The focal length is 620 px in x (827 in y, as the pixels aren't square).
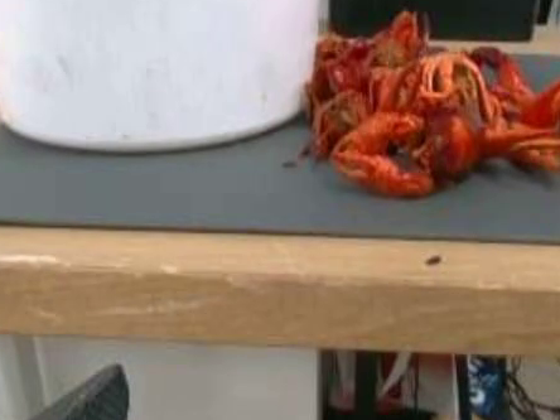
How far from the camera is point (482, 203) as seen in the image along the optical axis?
262mm

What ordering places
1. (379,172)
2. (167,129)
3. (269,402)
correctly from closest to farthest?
(379,172), (167,129), (269,402)

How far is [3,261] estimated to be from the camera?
0.23 m

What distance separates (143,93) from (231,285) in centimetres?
12.2

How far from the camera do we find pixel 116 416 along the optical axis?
11.8 centimetres

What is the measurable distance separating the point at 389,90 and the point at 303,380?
2.347 feet

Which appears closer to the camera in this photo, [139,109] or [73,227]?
[73,227]

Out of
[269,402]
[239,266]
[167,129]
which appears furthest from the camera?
[269,402]

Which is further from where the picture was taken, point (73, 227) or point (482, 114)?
point (482, 114)

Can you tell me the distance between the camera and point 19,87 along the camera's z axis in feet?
1.09

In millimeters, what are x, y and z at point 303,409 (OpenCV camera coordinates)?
(40, 250, 1007)

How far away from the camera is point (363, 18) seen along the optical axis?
67.5cm

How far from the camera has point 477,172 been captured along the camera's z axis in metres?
0.29

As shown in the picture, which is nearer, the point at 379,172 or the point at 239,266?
the point at 239,266

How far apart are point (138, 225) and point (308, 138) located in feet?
0.41

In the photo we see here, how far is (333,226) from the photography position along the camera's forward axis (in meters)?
0.25

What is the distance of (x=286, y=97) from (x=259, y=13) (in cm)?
4.6

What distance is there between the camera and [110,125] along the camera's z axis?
1.050ft

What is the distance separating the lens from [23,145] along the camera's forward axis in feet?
1.11

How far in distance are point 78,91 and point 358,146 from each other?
0.464ft

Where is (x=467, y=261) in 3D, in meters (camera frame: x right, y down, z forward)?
(0.069, 0.014, 0.222)

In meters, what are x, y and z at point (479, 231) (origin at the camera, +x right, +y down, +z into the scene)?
(0.080, 0.006, 0.240)

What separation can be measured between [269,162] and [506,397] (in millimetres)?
1229
